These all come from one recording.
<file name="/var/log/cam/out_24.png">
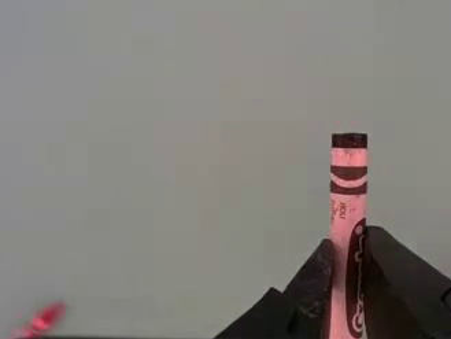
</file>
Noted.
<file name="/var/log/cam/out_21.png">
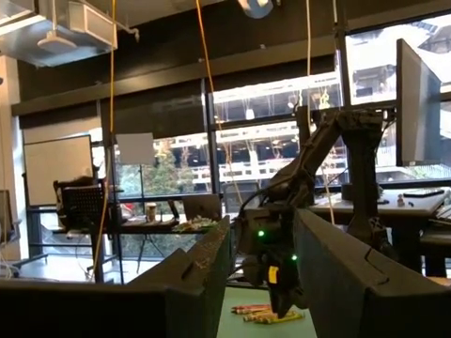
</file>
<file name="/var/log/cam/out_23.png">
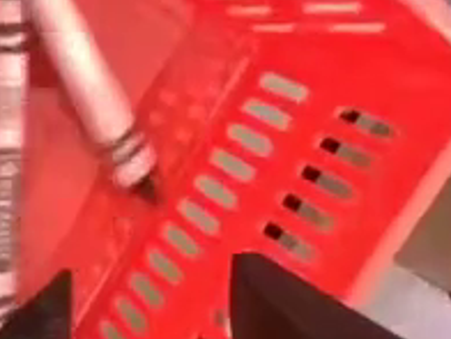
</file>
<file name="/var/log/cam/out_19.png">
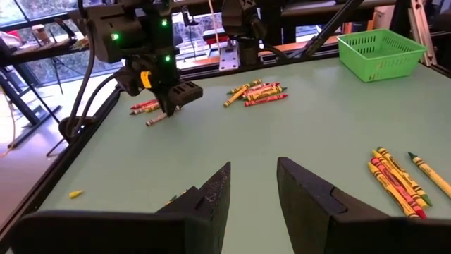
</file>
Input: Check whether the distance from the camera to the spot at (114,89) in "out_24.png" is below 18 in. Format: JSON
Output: {"result": true}
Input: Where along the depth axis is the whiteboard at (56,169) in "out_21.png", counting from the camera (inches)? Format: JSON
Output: {"result_in": 145.9}
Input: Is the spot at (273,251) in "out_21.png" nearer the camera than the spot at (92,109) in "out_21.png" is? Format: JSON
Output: {"result": true}
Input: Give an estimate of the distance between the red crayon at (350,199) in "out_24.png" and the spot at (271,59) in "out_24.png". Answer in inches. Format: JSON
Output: {"result_in": 7.5}
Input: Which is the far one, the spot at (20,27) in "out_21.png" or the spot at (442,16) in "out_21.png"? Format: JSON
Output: {"result": "spot at (20,27) in \"out_21.png\""}
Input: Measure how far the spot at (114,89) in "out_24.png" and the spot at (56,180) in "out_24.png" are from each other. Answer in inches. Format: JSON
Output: {"result_in": 2.6}
